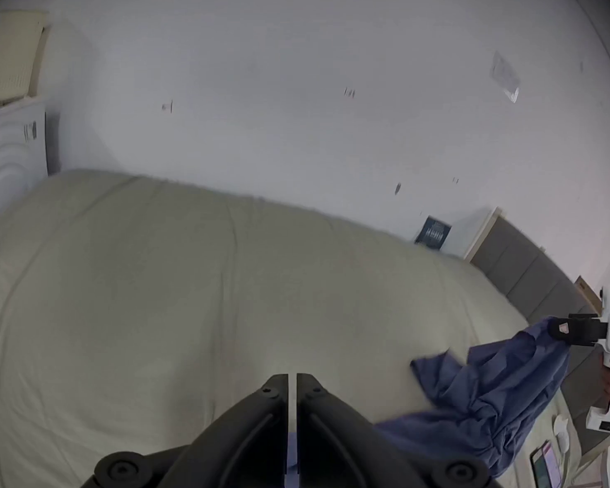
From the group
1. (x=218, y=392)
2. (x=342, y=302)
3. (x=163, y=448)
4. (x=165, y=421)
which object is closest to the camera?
(x=163, y=448)

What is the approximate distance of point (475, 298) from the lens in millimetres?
722

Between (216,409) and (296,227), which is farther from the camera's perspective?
(296,227)

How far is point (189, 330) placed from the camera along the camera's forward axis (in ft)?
1.011

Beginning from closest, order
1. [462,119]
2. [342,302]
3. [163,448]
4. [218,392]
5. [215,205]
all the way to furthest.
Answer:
1. [163,448]
2. [218,392]
3. [342,302]
4. [215,205]
5. [462,119]

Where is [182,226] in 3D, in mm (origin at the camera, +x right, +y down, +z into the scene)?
(-302, -50, 535)

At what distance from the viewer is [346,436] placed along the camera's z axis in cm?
5.4

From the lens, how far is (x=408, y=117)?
805 millimetres

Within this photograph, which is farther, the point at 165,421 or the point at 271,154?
the point at 271,154

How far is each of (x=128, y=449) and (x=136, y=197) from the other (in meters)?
0.659

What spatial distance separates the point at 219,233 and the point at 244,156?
410 millimetres

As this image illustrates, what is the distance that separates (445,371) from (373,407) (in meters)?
0.167

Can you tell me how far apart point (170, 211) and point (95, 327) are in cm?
40.1

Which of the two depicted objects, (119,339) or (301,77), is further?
(301,77)

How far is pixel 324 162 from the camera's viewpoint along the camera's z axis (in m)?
0.880

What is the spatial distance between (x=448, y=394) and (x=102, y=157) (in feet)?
4.530

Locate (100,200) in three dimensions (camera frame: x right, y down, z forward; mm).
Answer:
(-596, -152, 515)

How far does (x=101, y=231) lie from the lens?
16.25 inches

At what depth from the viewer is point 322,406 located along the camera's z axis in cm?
7.2

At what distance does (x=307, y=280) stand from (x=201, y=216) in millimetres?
344

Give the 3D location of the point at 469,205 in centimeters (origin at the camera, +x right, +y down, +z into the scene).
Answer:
(83.7, -22.0, 101.7)

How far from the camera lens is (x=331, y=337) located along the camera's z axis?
15.36 inches

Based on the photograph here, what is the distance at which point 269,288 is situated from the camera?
0.450 m
